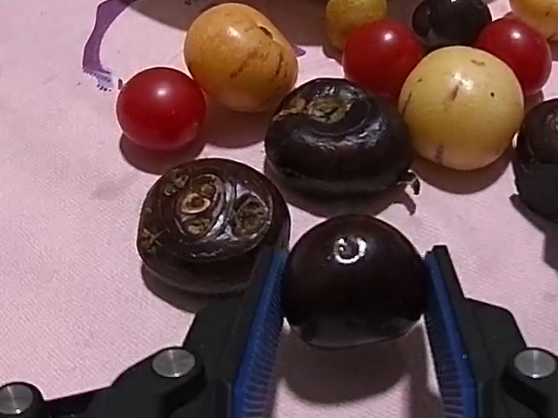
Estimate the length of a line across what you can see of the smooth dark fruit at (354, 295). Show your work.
Real size ≈ 2.9 cm
Endpoints: (345, 216), (361, 345)
Size in the image = √((361 − 345)² + (345 − 216)²) = 130 px
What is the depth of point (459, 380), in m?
0.078
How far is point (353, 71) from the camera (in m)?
0.189
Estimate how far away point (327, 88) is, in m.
0.176
